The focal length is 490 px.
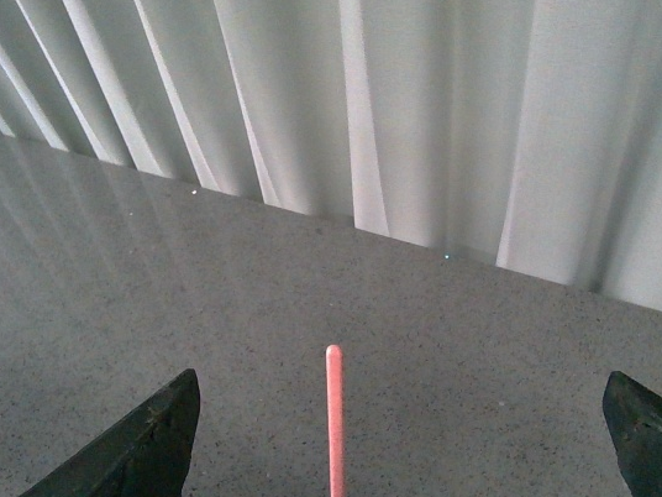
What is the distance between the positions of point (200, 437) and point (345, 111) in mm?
379

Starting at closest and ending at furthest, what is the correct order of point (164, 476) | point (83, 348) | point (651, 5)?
1. point (164, 476)
2. point (651, 5)
3. point (83, 348)

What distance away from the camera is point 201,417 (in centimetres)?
45.5

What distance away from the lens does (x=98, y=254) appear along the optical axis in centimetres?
69.5

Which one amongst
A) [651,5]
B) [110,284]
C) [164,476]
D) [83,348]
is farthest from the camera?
[110,284]

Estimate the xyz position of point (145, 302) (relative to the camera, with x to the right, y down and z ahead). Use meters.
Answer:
(-0.224, 0.065, 0.598)

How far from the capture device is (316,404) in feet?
1.468

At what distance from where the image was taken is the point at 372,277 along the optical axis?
0.580 meters

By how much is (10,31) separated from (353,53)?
2.175 ft

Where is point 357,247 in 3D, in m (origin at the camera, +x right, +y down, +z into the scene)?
(0.034, 0.000, 0.628)

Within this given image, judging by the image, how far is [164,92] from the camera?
72.8 cm

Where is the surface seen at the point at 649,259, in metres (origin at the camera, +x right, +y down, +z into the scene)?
(0.311, 0.010, 0.464)

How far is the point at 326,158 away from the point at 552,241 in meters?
0.302

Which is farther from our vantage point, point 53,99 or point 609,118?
point 53,99

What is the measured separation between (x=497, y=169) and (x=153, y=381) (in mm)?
421

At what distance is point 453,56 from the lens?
0.505m

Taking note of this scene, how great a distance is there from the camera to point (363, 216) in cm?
64.6

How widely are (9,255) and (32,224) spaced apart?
7.9 centimetres

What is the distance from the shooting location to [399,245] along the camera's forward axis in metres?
0.620

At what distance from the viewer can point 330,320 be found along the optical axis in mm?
533

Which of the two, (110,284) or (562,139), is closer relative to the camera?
(562,139)

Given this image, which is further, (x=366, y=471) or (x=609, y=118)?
(x=609, y=118)

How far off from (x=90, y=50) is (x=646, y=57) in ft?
2.248
